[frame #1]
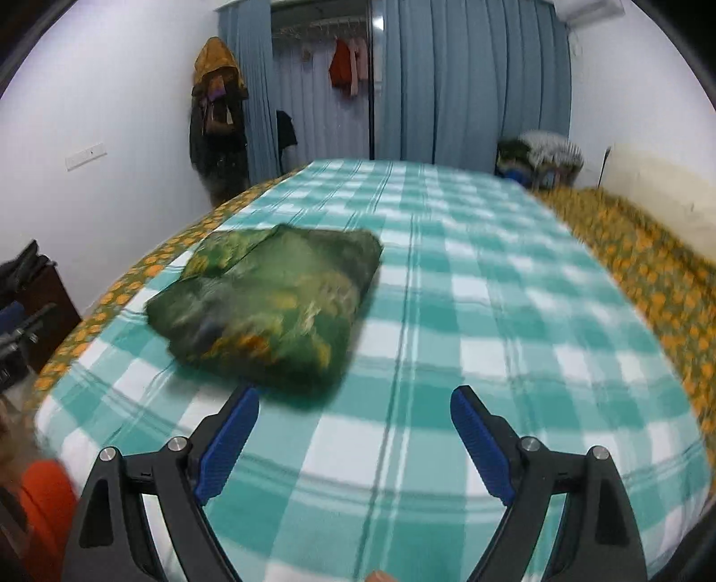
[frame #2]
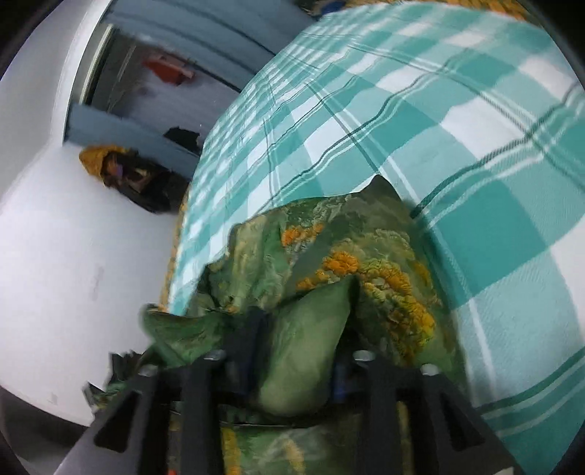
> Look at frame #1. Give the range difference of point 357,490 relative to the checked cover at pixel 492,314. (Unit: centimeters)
Approx. -20.6 centimeters
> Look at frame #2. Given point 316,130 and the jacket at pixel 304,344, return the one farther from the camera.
Point 316,130
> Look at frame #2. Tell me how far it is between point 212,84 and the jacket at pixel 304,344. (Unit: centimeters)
Approx. 384.3 centimeters
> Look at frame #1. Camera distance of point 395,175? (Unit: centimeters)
Approx. 120.5 centimeters
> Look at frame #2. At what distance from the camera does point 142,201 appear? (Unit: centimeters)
Approx. 200.4 centimeters
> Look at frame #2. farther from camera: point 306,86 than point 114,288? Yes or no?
No
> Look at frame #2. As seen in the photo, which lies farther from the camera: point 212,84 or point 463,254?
Point 212,84
